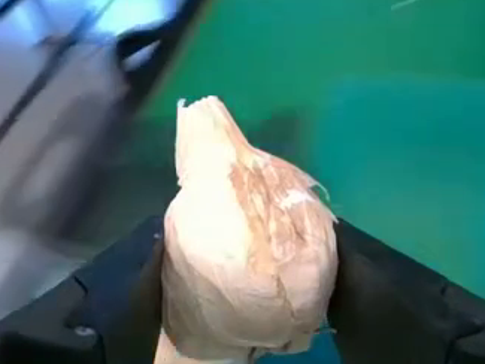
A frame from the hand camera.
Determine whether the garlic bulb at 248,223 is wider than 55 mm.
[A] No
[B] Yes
[A]
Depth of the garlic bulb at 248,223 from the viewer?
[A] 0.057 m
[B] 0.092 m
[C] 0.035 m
[B]
